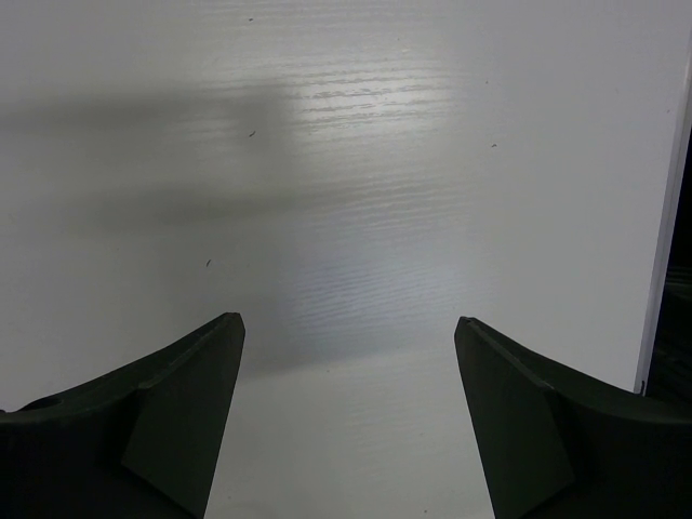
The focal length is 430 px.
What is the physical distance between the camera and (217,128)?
195mm

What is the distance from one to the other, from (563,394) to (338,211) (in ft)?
0.513

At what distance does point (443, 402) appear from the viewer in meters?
0.271

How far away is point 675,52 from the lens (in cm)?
22.8

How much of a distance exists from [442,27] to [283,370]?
195 mm

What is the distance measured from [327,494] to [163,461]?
0.715 feet

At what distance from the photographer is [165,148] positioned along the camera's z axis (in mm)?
193

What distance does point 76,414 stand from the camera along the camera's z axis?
6.5 centimetres

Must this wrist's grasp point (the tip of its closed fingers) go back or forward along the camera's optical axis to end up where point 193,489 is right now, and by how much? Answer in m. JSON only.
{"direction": "back", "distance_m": 0.045}

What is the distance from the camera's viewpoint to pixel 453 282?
0.804ft

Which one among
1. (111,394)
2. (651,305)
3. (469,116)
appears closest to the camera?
(111,394)

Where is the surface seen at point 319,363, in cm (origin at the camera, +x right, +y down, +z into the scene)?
(-2.0, 5.7, 24.4)

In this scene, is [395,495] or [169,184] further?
[395,495]

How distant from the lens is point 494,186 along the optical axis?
0.231 m

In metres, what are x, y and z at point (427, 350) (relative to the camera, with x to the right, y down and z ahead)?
(0.044, 0.052, 0.256)

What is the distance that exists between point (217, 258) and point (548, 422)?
0.572 feet

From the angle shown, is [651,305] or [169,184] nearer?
[169,184]

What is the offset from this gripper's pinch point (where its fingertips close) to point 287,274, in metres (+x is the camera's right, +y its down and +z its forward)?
(-0.032, -0.017, 0.075)

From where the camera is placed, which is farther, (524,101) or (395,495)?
(395,495)

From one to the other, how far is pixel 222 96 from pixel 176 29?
0.031 m

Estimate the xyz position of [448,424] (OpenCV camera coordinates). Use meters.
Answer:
(0.062, 0.104, 0.277)

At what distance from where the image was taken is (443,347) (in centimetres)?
25.7

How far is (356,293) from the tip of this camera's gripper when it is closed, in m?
0.086

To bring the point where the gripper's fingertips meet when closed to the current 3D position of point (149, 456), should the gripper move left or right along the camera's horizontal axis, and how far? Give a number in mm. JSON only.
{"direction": "left", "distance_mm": 37}

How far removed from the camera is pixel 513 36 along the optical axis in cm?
20.8

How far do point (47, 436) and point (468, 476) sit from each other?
11.67 inches

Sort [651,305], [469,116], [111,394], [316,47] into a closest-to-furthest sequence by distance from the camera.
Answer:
[111,394] → [316,47] → [469,116] → [651,305]
